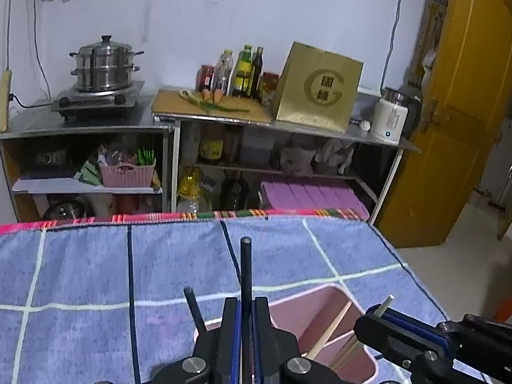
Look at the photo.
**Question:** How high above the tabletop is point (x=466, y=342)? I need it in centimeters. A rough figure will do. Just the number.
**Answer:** 22

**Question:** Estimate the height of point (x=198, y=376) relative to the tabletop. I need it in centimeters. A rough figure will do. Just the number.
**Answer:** 25

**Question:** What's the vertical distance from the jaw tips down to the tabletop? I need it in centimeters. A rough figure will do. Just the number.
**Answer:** 22

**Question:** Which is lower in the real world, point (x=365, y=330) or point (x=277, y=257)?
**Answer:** point (x=277, y=257)

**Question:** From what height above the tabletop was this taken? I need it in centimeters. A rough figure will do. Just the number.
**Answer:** 33

